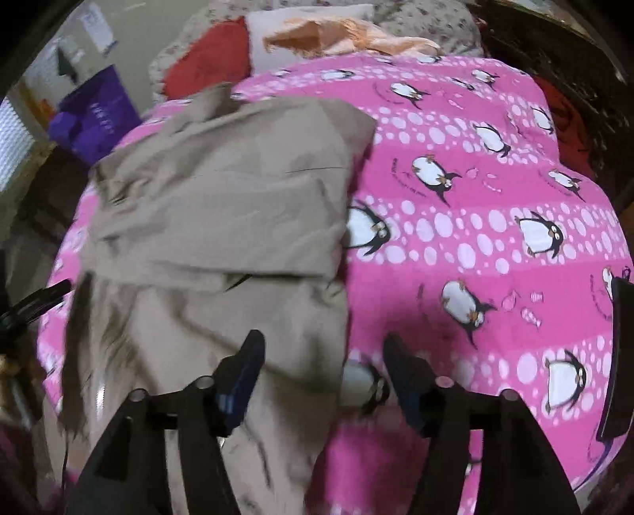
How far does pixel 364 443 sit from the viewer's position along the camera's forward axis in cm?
14.9

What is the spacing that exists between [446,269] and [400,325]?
0.063m

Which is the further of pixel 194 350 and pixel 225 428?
pixel 194 350

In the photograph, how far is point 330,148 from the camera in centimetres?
18.8

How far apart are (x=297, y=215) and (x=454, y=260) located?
13.7 cm

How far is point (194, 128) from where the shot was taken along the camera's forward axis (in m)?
0.212

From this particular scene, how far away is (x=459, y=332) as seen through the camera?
166 millimetres

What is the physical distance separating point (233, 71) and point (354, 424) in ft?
2.984

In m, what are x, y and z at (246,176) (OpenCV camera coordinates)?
(-0.063, -0.079, 0.187)

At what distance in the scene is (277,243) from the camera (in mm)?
175

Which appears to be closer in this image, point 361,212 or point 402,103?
point 361,212

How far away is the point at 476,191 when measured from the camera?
197 millimetres

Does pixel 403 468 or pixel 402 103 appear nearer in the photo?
pixel 403 468

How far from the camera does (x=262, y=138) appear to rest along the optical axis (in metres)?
0.214

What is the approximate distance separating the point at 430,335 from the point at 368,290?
0.062 m

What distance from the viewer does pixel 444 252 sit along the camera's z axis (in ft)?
0.632

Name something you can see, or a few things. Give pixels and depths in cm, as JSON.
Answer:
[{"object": "jacket", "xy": [222, 214], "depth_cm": 18.2}]

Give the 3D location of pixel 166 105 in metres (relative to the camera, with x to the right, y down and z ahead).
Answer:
(-0.395, -0.421, 0.417)
